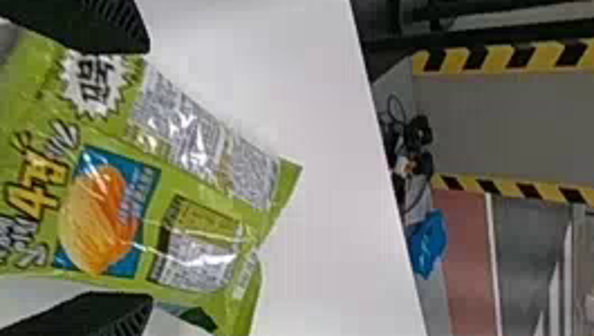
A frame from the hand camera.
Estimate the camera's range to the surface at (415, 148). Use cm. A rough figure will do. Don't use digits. two hundred twenty-seven centimetres
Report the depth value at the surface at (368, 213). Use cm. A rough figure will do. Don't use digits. sixty centimetres
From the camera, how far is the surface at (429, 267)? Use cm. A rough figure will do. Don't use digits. two hundred forty-two centimetres
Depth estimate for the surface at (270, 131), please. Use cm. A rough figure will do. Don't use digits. forty-four centimetres
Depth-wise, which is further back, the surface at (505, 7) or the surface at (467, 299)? the surface at (467, 299)
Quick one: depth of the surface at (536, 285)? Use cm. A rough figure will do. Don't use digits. four hundred seventy-eight centimetres
